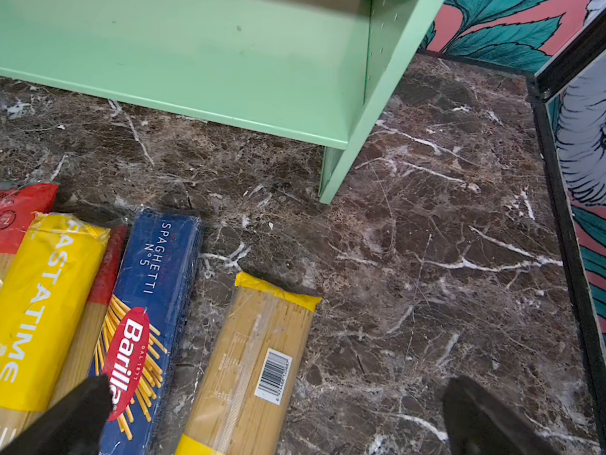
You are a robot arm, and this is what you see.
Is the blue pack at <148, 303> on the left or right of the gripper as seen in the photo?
It's left for the blue pack at <148, 303>.
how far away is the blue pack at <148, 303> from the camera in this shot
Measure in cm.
Approximately 30.7 cm.
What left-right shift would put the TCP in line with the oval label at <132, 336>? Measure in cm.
Around 12.3 cm left.
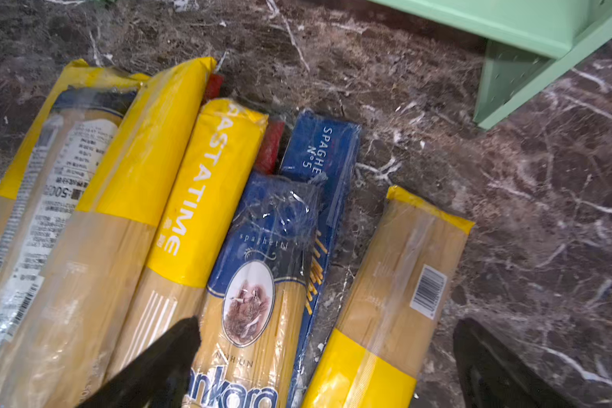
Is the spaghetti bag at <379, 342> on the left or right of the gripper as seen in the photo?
It's right for the spaghetti bag at <379, 342>.
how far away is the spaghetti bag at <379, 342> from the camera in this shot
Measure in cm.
Approximately 22.5 cm.
